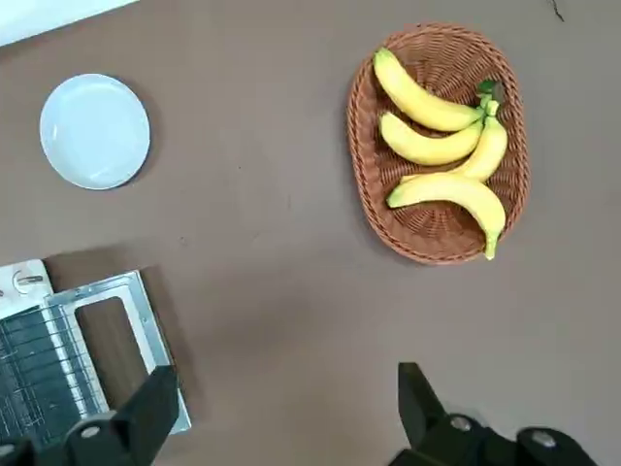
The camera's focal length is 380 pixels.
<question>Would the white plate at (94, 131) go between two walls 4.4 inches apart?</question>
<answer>Nope.</answer>
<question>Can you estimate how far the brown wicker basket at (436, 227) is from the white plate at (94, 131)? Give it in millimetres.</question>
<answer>Around 583 millimetres.</answer>
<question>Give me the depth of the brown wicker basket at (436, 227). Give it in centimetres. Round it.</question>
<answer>Around 60 centimetres.</answer>
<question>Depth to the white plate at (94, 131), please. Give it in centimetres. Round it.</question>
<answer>Around 62 centimetres.</answer>
